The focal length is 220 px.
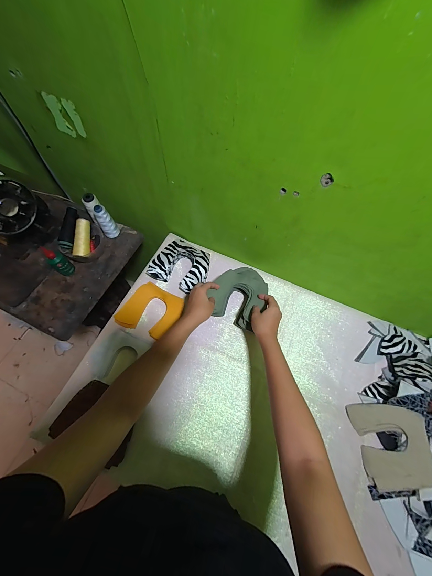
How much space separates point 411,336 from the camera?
0.599 metres

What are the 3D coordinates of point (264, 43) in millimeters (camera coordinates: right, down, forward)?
(59, -298, 270)

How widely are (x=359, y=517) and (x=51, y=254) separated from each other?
0.924 m

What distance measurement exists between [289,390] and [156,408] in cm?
31.7

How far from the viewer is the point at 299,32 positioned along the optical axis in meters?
0.247

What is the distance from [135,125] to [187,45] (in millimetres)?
197

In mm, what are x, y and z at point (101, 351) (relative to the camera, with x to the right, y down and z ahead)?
(-286, 159, 553)

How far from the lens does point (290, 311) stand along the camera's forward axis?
0.628 meters

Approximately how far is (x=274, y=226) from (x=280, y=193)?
0.090 meters

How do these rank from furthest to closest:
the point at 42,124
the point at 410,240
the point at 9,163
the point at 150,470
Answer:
the point at 9,163 > the point at 42,124 > the point at 150,470 > the point at 410,240

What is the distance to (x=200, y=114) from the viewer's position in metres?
0.374

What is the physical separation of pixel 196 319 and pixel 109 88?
466 millimetres

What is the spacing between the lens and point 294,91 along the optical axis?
0.958 feet

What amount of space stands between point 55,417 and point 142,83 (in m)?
0.688

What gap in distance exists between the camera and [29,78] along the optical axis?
1.574ft

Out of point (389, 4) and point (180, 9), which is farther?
point (180, 9)

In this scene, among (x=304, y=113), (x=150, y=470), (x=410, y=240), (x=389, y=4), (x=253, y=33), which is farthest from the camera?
(x=150, y=470)

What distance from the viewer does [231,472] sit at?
475 millimetres

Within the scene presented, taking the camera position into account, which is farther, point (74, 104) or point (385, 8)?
point (74, 104)

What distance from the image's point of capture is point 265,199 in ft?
1.508

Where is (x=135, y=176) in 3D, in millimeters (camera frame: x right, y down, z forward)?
(-218, -300, 596)

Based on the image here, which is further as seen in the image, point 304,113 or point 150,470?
point 150,470

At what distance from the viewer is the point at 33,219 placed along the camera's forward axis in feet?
2.000
